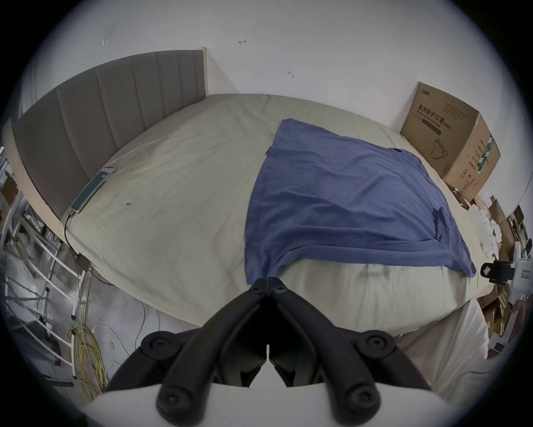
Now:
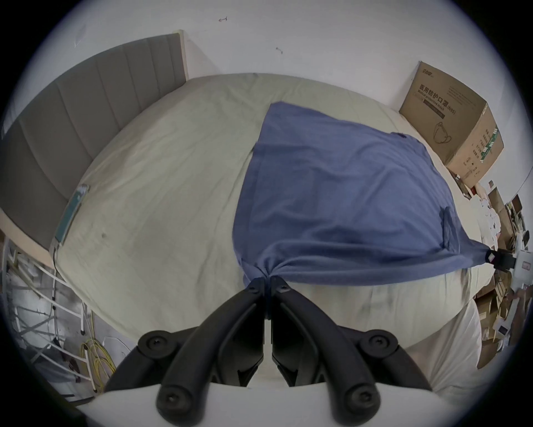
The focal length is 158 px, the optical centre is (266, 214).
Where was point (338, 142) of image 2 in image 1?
[337, 152]
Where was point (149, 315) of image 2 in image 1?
[162, 268]
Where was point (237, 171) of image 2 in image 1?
[254, 165]
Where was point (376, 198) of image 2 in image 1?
[369, 193]
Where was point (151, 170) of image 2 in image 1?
[179, 160]
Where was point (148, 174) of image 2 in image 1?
[176, 162]
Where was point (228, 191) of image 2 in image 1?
[246, 178]
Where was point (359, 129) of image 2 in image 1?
[358, 144]
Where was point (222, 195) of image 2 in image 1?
[241, 180]
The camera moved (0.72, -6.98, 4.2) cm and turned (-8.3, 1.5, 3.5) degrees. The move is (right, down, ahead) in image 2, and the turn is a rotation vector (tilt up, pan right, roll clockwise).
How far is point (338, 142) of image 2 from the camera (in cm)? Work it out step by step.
Match in image 1: (337, 152)
Lens distortion: too large to triangulate
Depth ~ 32.1 cm
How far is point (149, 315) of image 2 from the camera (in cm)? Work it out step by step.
Match in image 1: (162, 268)
Lens distortion: too large to triangulate
Depth ~ 13.1 cm
